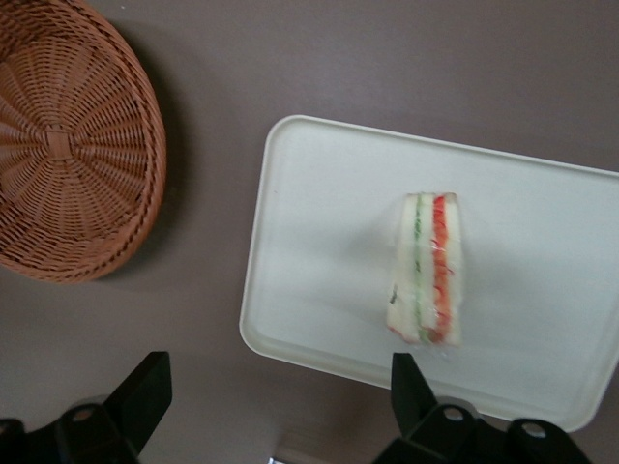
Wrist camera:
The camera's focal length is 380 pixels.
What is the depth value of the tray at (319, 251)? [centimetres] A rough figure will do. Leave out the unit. 40
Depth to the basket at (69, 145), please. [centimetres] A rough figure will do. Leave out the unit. 41
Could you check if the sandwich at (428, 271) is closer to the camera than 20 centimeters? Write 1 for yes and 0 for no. 0
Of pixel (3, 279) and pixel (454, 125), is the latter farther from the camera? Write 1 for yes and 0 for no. 0
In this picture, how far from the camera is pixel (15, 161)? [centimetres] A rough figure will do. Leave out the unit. 43
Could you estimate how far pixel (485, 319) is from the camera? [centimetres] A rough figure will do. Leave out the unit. 38
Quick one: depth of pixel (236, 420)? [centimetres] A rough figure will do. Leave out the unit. 47
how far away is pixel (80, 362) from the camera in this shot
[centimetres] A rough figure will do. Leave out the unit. 49
